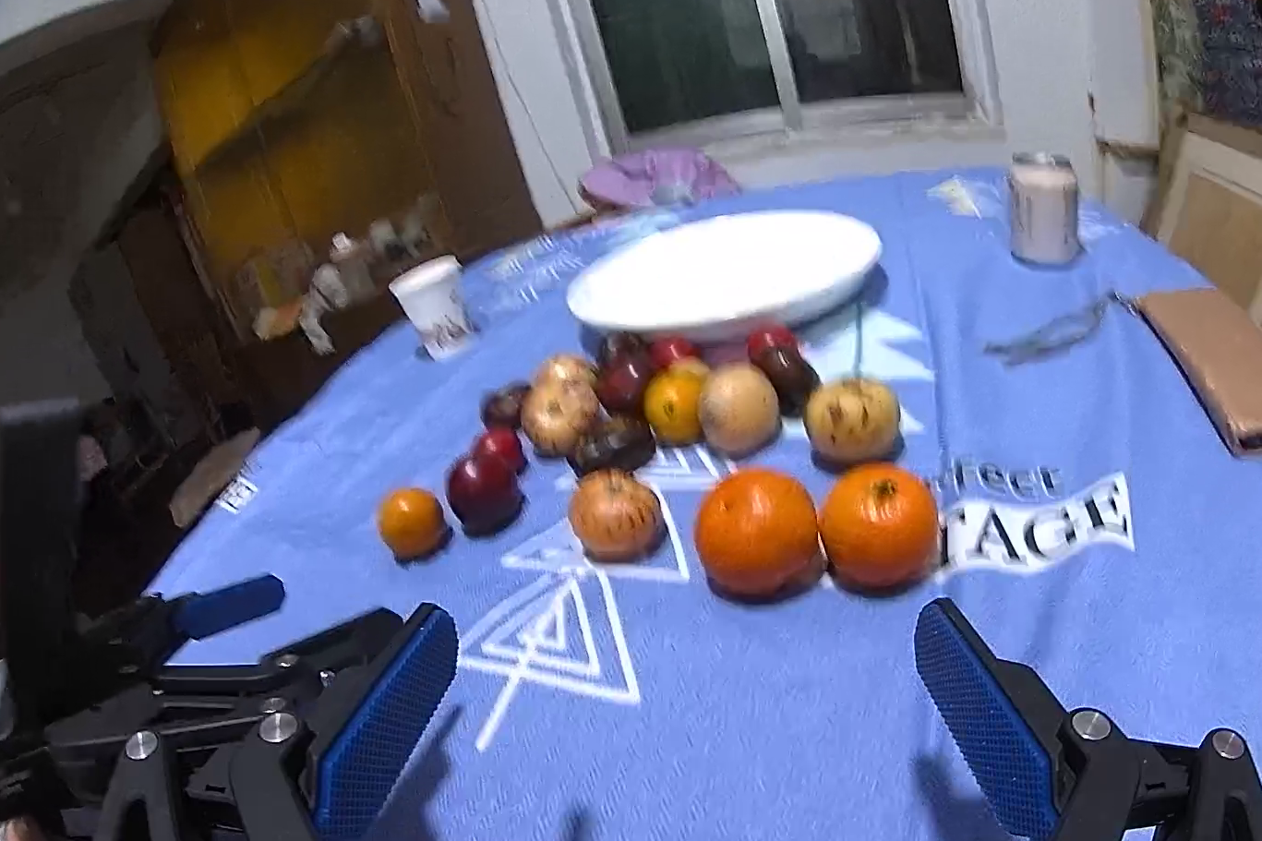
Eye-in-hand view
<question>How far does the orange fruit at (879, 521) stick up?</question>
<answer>It's 3.3 cm tall.</answer>
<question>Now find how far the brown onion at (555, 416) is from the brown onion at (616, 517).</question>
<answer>Just about 10.8 cm.</answer>
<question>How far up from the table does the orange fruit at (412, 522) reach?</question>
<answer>It's 2.8 cm tall.</answer>
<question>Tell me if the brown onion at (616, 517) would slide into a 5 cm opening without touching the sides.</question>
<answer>Yes</answer>
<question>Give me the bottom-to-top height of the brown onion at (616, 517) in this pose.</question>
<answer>I'd say 2.5 cm.</answer>
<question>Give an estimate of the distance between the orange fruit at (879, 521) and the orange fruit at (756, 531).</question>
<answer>I'd say 4.3 cm.</answer>
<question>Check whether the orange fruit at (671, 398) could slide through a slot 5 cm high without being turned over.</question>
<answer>Yes</answer>
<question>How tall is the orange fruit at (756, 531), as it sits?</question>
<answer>I'd say 3.5 cm.</answer>
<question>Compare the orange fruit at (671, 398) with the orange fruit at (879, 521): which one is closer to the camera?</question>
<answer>It's the orange fruit at (879, 521).</answer>
